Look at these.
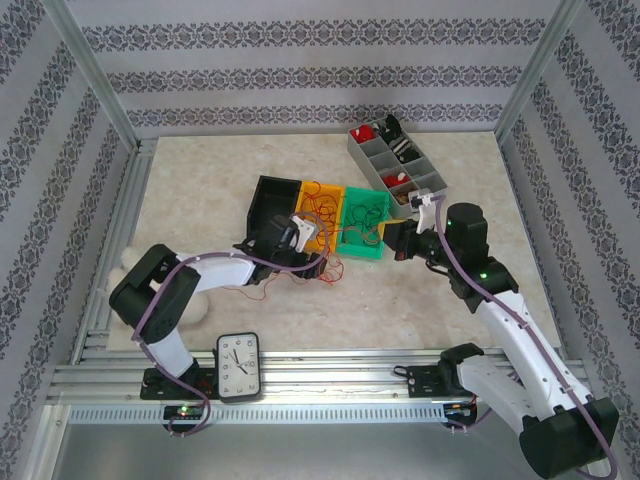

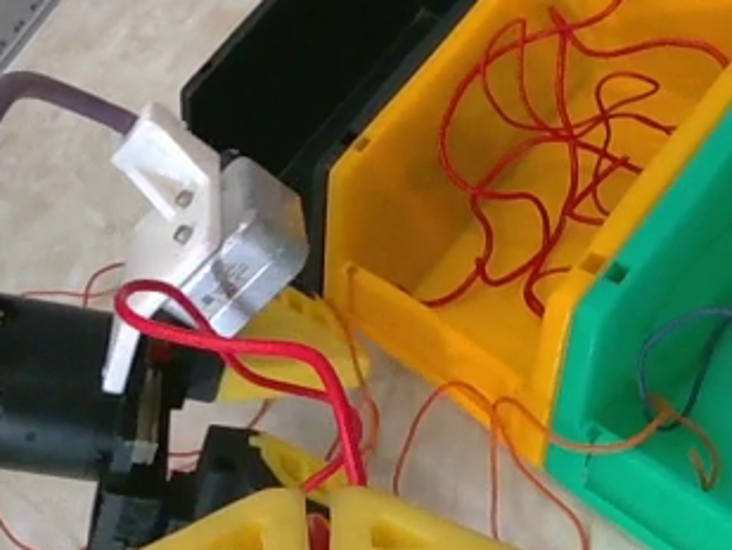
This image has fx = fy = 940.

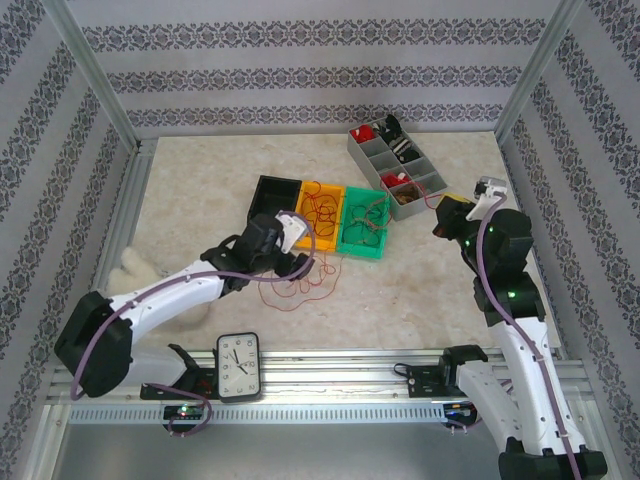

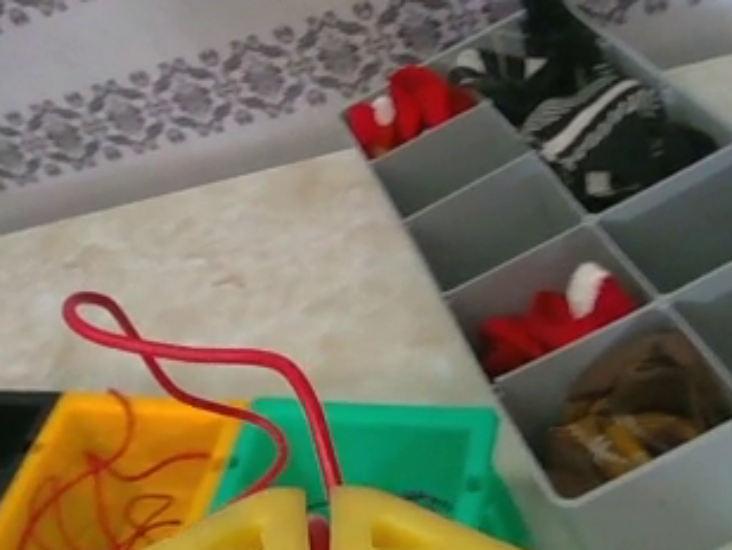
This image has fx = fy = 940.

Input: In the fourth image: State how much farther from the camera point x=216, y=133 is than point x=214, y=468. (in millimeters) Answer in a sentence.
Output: Point x=216, y=133 is more remote from the camera than point x=214, y=468 by 281 millimetres.
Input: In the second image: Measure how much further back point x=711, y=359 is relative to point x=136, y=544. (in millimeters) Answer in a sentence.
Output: Along the depth axis, point x=711, y=359 lies beyond point x=136, y=544 by 57 millimetres.
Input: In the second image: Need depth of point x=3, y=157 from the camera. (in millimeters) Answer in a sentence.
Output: From the lens, point x=3, y=157 is about 648 millimetres away.
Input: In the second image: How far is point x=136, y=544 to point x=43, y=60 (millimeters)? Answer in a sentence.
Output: Measured point to point, point x=136, y=544 and point x=43, y=60 are 512 millimetres apart.
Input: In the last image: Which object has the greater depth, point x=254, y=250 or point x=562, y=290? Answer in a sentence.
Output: Comparing point x=562, y=290 and point x=254, y=250, the more distant object is point x=254, y=250.
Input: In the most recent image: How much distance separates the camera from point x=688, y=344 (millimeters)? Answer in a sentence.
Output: Point x=688, y=344 appears at a camera distance of 377 millimetres.
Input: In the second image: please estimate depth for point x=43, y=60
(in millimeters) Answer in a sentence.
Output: Point x=43, y=60 is at a depth of 695 millimetres.
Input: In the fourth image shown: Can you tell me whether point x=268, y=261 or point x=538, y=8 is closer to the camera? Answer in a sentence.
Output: Depth-wise, of point x=268, y=261 and point x=538, y=8, the nearer is point x=538, y=8.
